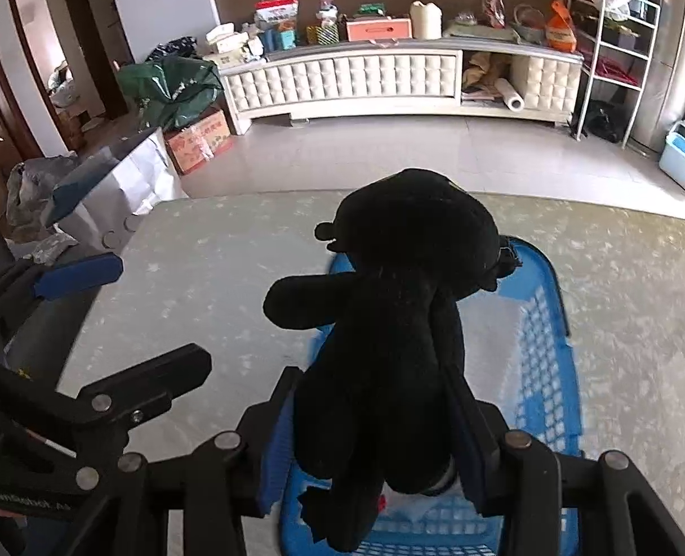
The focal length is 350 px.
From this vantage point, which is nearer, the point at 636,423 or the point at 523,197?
the point at 636,423

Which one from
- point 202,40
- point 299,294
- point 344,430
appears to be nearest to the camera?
point 344,430

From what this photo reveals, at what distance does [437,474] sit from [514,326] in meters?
0.191

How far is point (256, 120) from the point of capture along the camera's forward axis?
1.721m

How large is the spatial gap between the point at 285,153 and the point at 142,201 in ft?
2.181

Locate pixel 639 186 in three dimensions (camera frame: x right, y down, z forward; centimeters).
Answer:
(127.1, -41.5, 104.5)

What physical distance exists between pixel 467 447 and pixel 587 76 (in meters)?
1.802

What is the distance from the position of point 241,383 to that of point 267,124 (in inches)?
64.09

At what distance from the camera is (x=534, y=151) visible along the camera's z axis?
4.074ft

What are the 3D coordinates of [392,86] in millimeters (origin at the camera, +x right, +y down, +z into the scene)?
(209, -859, 1365)

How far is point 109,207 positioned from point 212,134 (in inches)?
27.85

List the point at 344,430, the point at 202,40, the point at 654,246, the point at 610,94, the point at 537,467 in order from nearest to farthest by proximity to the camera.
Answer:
the point at 537,467
the point at 344,430
the point at 654,246
the point at 610,94
the point at 202,40

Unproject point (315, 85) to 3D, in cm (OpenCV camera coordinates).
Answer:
(-13.9, -88.1, 140.7)

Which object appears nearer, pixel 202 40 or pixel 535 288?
pixel 535 288

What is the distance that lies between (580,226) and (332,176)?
99.4cm

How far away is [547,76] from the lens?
115.0 centimetres

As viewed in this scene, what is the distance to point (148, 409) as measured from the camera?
9.0 centimetres

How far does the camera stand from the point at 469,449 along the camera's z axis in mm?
73

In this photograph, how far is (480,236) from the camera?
0.374 feet

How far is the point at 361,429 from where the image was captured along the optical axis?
98 mm

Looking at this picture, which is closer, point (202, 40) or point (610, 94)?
point (610, 94)

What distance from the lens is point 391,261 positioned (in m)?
0.118

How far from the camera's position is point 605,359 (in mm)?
289
